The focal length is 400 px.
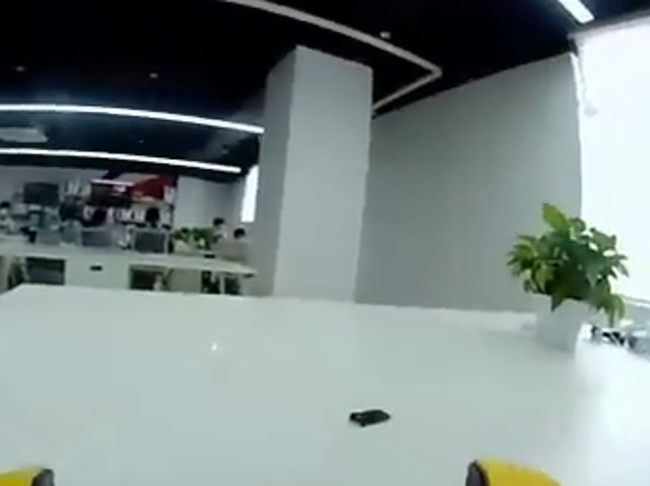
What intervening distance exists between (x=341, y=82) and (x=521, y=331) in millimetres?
2682

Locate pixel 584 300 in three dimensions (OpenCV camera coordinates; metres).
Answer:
(0.693, 0.126, 0.893)

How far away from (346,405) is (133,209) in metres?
4.46

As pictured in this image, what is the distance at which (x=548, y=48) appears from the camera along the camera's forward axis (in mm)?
2563

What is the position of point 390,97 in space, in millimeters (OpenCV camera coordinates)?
(694, -1446, 3823)

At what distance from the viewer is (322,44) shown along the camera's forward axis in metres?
3.25

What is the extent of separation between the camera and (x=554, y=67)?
96.44 inches

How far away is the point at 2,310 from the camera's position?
0.54m

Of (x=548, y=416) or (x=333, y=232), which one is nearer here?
(x=548, y=416)

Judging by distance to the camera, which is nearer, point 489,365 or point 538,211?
point 489,365

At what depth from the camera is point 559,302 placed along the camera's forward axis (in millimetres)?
883

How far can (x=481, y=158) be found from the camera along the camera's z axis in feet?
10.05

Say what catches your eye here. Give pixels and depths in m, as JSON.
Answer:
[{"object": "wide white table", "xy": [192, 435], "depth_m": 0.279}]

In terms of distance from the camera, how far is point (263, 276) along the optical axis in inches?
122.62

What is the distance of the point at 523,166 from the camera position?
2689 mm

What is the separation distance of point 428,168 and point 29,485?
3.76 meters

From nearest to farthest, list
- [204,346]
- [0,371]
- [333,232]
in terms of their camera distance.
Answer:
[0,371], [204,346], [333,232]

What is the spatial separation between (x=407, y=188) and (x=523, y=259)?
2822mm
